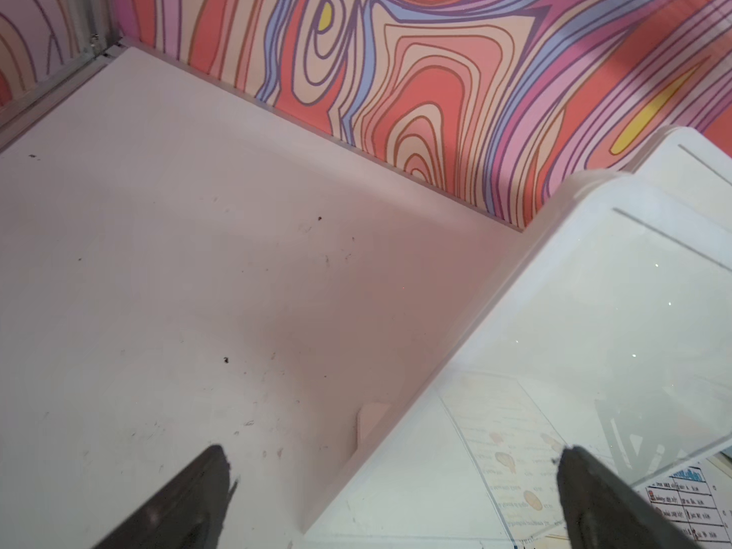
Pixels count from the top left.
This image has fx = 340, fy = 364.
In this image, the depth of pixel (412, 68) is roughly 19 inches.
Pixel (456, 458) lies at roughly 8 inches from the camera.
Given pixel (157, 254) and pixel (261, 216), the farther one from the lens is pixel (261, 216).
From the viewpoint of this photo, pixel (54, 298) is 11 inches away.
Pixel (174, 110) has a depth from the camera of 17 inches.
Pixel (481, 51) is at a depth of 18 inches.
